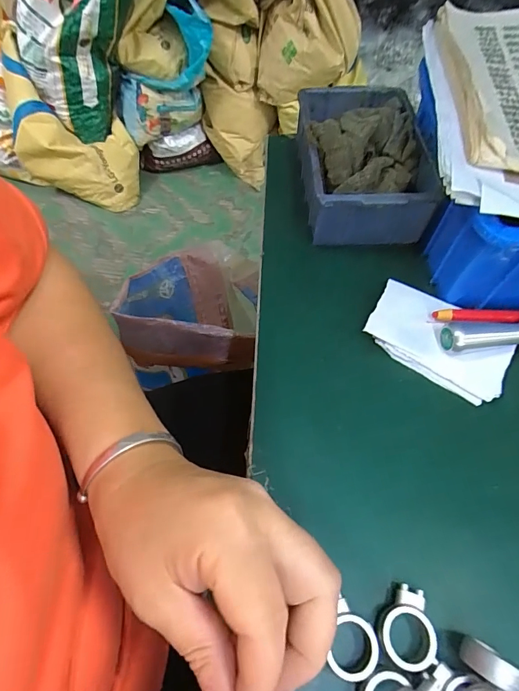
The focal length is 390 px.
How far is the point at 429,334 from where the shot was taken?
10.59 inches

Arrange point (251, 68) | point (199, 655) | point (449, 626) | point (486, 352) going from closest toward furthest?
point (199, 655) < point (449, 626) < point (486, 352) < point (251, 68)

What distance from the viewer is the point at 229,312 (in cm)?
67.2

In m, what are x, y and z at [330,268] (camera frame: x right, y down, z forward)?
(0.057, -0.062, 0.315)

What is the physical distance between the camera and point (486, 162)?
0.223m

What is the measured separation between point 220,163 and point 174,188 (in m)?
0.204

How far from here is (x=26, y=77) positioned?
1239mm

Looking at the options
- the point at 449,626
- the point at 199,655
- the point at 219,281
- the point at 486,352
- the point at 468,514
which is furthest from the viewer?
the point at 219,281

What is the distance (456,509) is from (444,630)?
0.203 ft

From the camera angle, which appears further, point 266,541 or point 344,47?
point 344,47

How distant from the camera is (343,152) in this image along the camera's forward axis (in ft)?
0.953

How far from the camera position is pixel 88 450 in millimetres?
193

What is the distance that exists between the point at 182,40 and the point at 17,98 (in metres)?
0.590

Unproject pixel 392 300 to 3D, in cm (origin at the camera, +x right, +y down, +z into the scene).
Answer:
(9.6, -3.3, 28.2)

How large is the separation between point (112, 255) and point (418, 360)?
1213 millimetres

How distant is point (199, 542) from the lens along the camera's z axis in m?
0.145

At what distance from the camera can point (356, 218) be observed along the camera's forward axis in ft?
0.952

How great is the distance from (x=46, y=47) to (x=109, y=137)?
0.280 m

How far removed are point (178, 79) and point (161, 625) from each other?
4.744ft

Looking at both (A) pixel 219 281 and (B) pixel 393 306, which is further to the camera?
(A) pixel 219 281

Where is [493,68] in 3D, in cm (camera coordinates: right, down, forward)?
(16.4, -19.5, 27.3)

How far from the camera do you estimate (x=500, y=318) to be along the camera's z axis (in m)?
0.267

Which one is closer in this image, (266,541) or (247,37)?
(266,541)
